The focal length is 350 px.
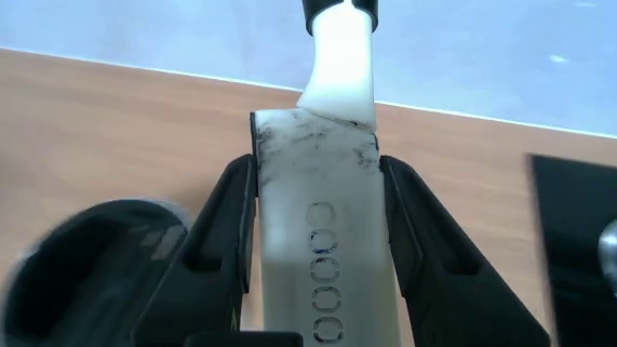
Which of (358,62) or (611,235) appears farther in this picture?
(611,235)

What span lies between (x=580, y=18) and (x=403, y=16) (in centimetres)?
21.2

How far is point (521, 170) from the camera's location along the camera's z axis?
0.567 m

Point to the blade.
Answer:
(324,230)

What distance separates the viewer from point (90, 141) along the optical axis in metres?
0.644

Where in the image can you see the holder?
(90, 274)

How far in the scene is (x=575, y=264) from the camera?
1.522ft

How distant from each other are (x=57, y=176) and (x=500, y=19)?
71.8 cm

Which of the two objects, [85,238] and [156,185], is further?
[156,185]

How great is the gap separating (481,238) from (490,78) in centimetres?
23.7

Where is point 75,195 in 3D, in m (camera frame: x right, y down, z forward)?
(-0.377, 0.035, 0.553)

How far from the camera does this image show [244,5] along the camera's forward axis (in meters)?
0.560

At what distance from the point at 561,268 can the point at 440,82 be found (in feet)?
0.999

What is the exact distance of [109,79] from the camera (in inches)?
28.87

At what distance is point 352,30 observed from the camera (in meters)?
0.130

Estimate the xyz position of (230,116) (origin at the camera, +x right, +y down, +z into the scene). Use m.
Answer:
(-0.145, -0.107, 0.652)

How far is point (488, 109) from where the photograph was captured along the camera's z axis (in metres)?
0.575

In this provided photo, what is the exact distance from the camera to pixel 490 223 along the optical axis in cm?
51.1
